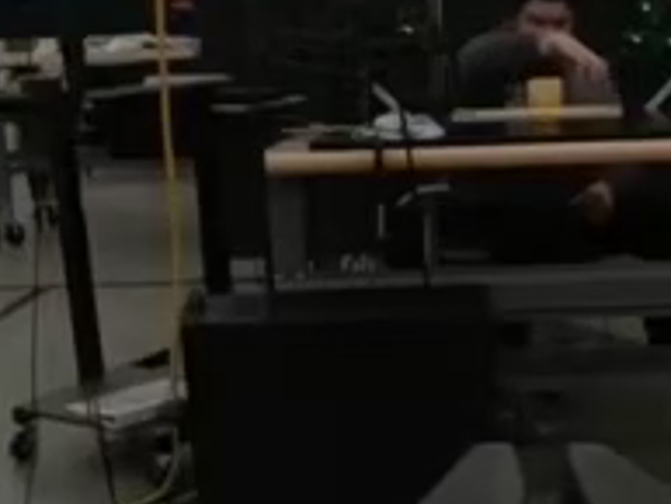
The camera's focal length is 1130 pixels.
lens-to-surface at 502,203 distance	2.42 meters.
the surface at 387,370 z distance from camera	2.09 meters.
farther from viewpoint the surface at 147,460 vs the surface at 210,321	The surface at 147,460.
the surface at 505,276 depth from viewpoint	2.35 meters.
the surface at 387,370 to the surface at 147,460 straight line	0.95 meters.
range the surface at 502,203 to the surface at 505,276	0.17 meters.
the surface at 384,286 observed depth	2.29 meters.
